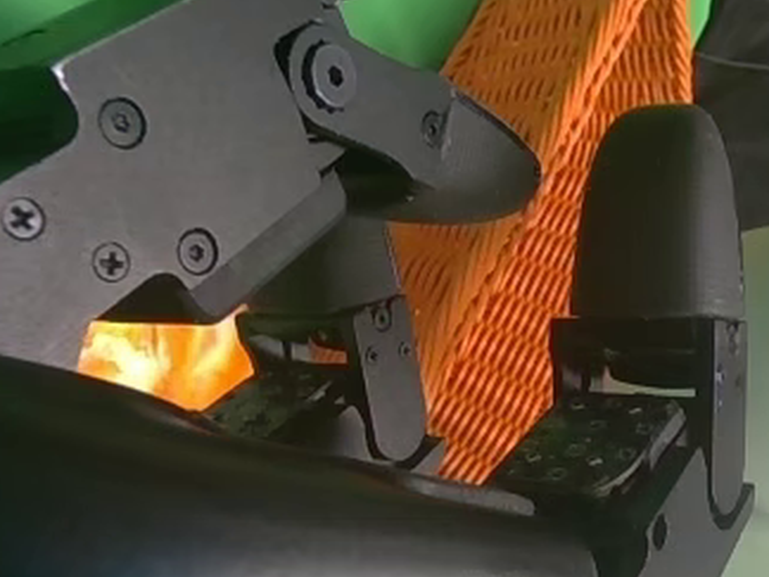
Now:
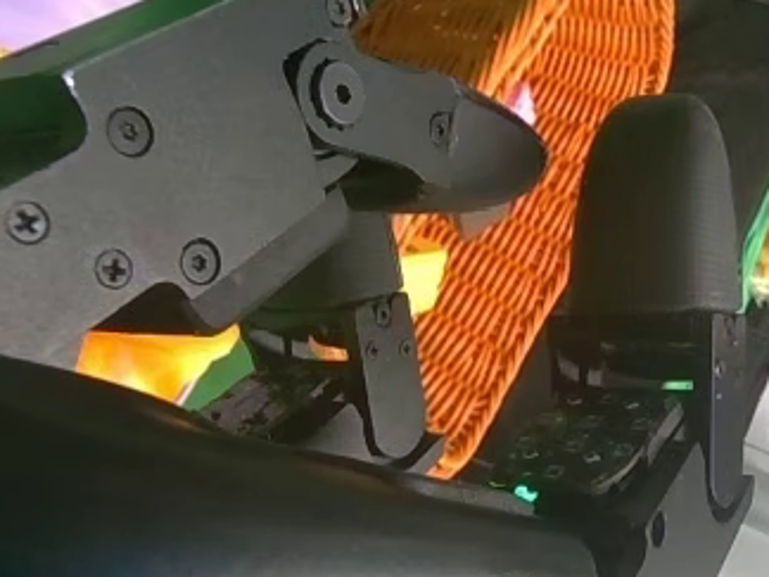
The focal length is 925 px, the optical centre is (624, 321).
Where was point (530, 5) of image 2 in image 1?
[557, 115]
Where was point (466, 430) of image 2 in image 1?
hidden
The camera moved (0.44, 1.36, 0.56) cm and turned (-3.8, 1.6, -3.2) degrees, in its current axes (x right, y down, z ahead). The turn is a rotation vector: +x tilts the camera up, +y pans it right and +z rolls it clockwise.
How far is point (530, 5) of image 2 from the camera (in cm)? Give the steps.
Same point in image 1: (557, 115)
Lens distortion: small
Without the rotation = (557, 115) rotated by (3.8, -1.6, 3.2) degrees = (543, 45)
Disparity in y = 45 - 5 = 40 px
Pixels from centre = 45 - 321 = -276 px
Depth = (focal length * move down - pixels from centre * move ahead) / disparity = (925 * 1.36 - (-276) * 0.56) / 40 = (1258 - (-154.56)) / 40 = 1412.56 / 40 = 35.3 cm
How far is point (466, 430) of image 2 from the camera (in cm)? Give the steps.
Same point in image 1: hidden, so can't triangulate
Depth by eye: about 45.5 cm
